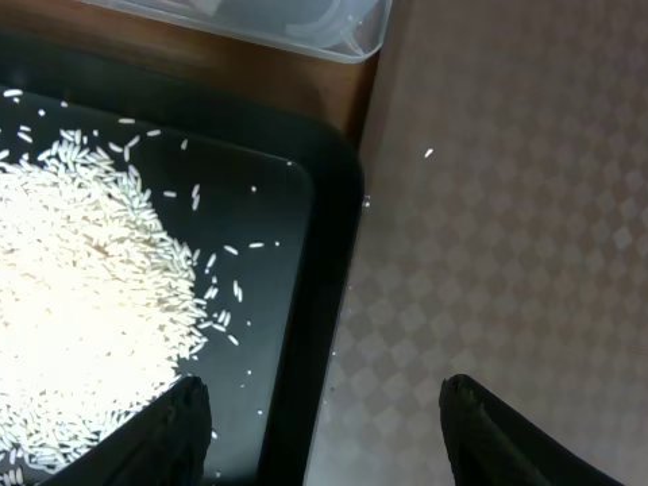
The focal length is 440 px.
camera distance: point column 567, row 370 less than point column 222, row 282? No
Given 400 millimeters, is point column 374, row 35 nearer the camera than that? Yes
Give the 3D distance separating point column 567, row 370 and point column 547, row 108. 148 millimeters
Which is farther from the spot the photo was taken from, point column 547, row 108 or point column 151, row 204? Point column 547, row 108
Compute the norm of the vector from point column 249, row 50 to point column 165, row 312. 123 millimeters
